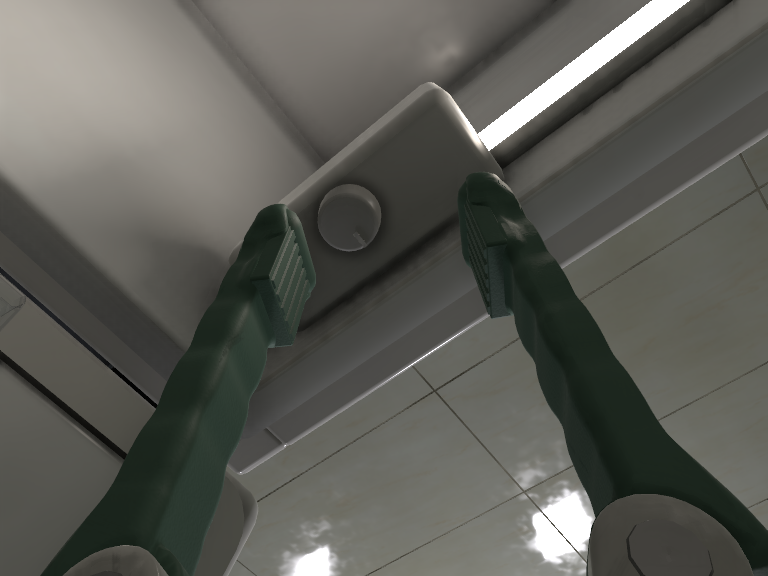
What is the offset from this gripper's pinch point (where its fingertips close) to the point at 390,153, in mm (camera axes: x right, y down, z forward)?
(3, -45, 66)

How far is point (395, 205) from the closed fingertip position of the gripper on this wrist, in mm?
79

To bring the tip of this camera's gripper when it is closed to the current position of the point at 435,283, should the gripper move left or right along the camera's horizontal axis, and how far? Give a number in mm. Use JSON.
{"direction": "right", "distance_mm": 24}

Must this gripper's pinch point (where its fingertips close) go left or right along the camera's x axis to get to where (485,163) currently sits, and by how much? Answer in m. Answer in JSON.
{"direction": "right", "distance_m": 0.048}

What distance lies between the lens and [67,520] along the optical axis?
0.565 ft

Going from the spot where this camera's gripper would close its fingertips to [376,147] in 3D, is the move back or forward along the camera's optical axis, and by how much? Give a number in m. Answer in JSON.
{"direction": "forward", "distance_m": 0.066}

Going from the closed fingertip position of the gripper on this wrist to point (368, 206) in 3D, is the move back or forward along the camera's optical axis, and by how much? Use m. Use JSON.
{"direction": "forward", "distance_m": 0.060}

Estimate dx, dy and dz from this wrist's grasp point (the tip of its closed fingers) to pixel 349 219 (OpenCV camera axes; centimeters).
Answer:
(-1.6, -1.4, 6.2)

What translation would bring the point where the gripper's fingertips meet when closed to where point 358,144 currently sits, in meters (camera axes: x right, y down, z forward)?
(-0.012, -0.053, 0.081)

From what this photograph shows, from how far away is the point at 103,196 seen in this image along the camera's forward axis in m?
0.274

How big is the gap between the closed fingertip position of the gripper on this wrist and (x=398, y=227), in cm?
8.1

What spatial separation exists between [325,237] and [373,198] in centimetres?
2.9

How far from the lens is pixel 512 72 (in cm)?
48.4

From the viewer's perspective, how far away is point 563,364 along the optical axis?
0.332 ft

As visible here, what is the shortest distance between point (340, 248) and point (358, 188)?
0.095ft

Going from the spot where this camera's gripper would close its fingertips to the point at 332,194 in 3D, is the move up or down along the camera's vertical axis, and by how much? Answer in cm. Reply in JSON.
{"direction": "up", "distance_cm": 2.5}

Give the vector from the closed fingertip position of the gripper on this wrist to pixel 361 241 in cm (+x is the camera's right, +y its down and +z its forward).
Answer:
(-1.0, -0.4, 6.5)

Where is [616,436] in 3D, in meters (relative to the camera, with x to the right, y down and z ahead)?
(0.037, 0.024, 0.083)

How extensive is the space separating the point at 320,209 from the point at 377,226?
0.089 feet

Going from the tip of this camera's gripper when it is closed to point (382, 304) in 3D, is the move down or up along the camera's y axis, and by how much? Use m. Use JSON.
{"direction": "down", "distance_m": 0.026}
